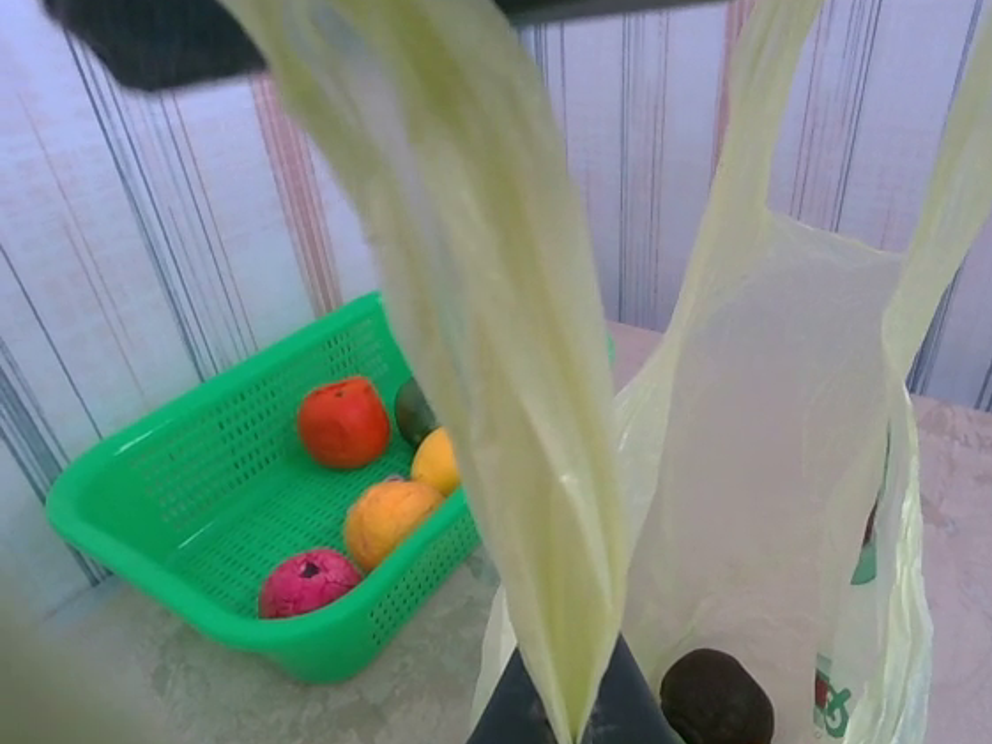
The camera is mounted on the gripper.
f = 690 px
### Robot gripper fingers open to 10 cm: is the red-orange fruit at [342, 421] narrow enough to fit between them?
yes

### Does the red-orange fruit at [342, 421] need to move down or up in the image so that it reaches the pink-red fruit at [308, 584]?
down

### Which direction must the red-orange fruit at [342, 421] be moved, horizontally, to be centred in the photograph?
right

